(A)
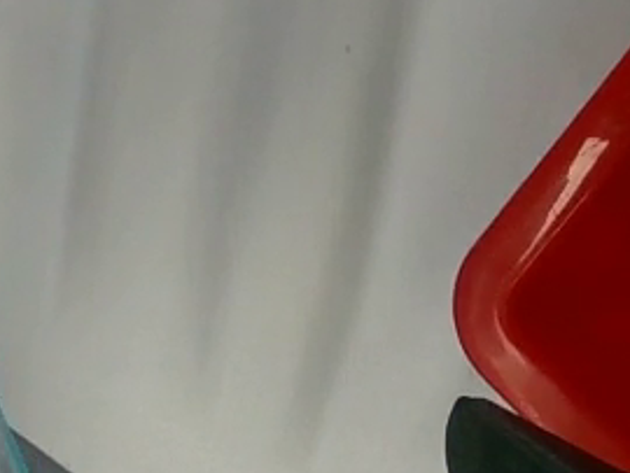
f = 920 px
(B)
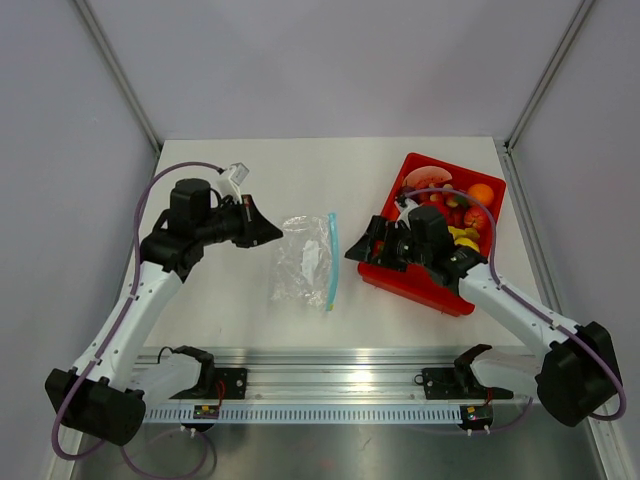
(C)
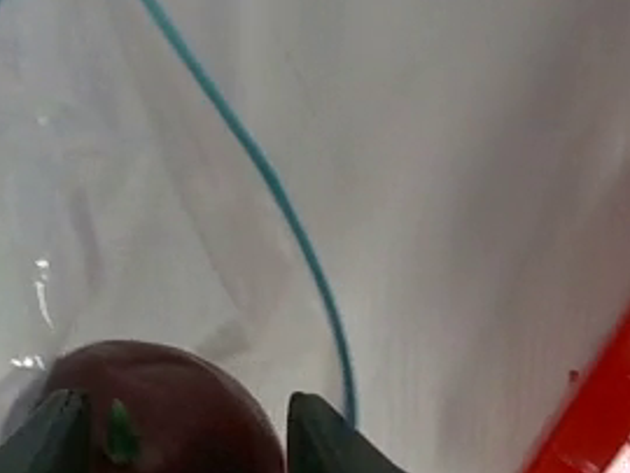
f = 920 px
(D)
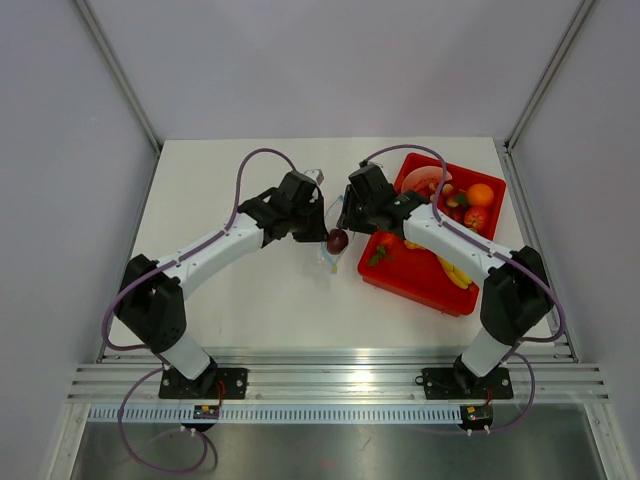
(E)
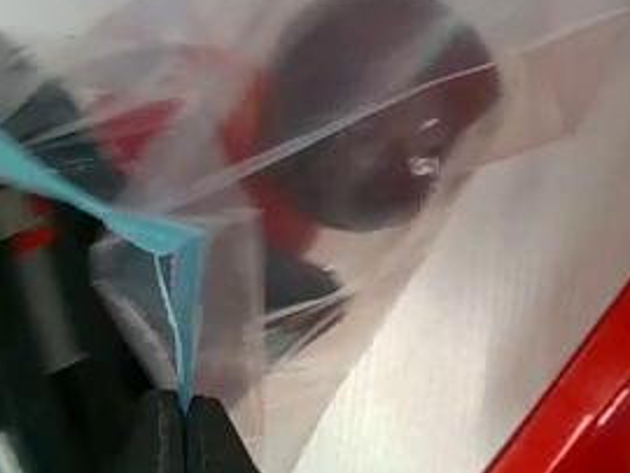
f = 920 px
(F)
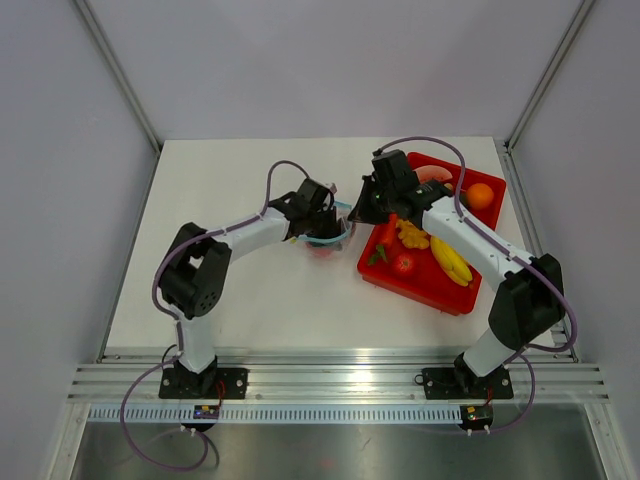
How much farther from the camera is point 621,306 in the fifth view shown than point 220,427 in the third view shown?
2.2 inches.

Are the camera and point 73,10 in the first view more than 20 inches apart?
Nope.

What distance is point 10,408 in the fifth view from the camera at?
6.7 inches.

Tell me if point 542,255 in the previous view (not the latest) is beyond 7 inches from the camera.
Yep.

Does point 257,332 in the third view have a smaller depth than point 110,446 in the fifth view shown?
Nope.

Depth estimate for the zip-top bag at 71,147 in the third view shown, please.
11.8 inches.

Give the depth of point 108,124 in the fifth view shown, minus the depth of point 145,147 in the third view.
-4.8 inches.

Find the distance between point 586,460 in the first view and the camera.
4.6 inches.

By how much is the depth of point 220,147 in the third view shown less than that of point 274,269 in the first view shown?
1.8 inches.

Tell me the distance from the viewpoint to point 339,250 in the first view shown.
12.4 inches.

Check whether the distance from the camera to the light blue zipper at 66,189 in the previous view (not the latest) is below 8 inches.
Yep.

